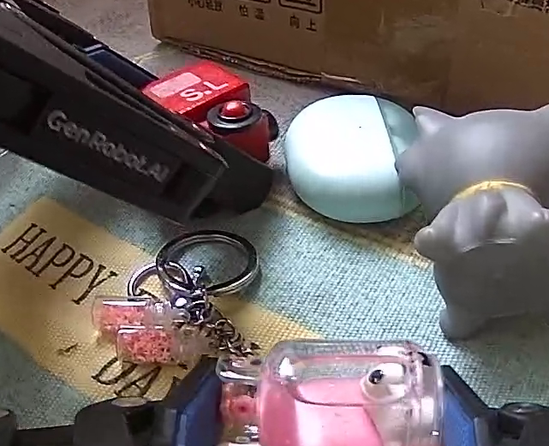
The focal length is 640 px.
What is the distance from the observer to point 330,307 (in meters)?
0.186

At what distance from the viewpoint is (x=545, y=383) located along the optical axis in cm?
16.2

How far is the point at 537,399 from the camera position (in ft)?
0.521

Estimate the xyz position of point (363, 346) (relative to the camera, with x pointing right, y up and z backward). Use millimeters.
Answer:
(18, -26, -130)

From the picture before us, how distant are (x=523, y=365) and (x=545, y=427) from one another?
8.6 cm

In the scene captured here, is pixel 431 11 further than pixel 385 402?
Yes

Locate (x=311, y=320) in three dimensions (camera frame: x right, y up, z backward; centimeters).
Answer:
(1.0, -2.8, -18.2)

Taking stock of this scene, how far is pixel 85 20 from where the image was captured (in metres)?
0.321

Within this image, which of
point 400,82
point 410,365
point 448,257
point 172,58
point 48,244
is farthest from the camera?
point 172,58

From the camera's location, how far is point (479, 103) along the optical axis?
234mm

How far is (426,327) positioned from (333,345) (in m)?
0.059

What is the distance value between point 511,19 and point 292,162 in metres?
0.093

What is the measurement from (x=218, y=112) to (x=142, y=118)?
85 millimetres

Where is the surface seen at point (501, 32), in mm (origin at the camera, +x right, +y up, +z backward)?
(80, 68, -211)

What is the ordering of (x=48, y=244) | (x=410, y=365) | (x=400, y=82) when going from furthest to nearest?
(x=400, y=82) > (x=48, y=244) > (x=410, y=365)

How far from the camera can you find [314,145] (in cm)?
21.1

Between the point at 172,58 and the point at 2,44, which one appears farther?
the point at 172,58

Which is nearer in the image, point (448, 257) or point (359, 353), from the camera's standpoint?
point (359, 353)

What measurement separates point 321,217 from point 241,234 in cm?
2.8

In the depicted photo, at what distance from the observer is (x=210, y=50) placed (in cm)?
29.0

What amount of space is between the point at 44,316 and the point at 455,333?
0.402ft

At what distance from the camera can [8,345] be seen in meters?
0.178

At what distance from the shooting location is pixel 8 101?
10.8 centimetres
